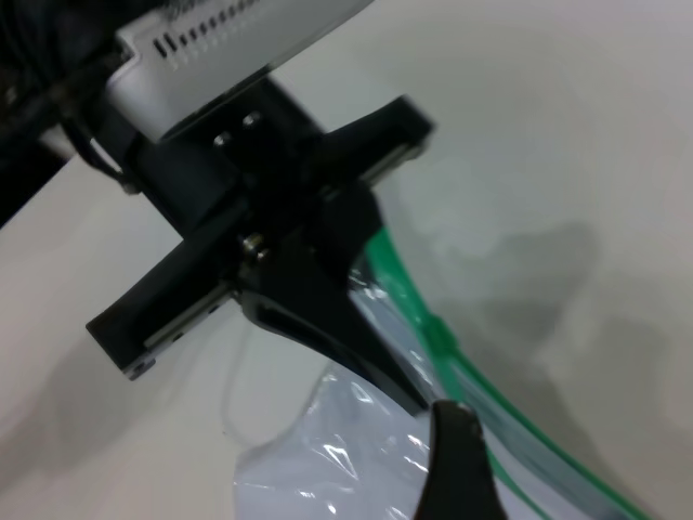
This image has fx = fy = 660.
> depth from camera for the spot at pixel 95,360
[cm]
approx. 51.4 cm
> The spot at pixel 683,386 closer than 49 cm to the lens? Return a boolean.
true
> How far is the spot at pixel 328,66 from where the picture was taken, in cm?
approx. 54.3 cm
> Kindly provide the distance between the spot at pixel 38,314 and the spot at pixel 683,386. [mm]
approx. 525 mm
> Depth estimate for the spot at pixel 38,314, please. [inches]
approx. 23.5 in
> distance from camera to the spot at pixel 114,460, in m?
approx. 0.443 m
